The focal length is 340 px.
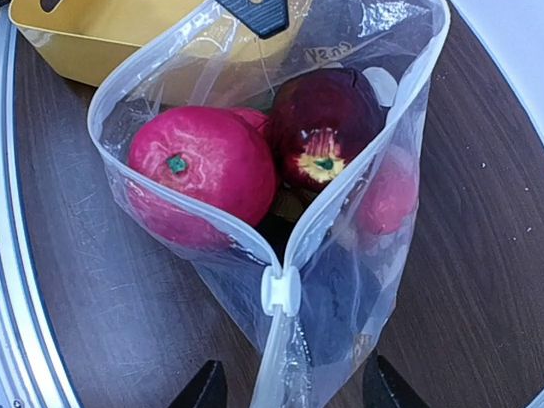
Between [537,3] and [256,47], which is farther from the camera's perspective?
[537,3]

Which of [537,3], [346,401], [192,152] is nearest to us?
[192,152]

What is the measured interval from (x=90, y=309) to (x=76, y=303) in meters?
0.017

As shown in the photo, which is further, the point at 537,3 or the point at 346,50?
the point at 537,3

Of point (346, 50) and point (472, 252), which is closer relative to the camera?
point (346, 50)

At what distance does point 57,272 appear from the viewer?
0.293m

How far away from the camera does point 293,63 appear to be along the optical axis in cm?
17.4

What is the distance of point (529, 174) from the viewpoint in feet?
1.277

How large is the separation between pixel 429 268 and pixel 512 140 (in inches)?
9.82

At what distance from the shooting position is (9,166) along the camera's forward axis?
1.026 feet

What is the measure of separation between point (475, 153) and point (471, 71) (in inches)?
5.77

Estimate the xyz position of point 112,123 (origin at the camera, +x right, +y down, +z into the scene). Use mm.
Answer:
(-75, -37, 144)

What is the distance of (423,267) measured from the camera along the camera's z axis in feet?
1.103

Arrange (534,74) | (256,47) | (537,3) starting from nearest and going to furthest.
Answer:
1. (256,47)
2. (537,3)
3. (534,74)

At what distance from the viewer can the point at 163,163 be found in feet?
0.447

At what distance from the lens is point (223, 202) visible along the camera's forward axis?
0.138 m

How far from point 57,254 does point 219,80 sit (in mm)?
258

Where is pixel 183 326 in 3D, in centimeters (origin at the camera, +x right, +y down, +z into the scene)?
(-8.3, 11.4, 29.7)

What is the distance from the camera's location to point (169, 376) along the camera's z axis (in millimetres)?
282

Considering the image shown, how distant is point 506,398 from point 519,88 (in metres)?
0.471

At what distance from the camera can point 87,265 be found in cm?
30.0

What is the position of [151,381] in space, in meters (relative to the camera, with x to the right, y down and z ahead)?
(-0.115, 0.168, 0.279)

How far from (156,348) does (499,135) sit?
50.2 cm
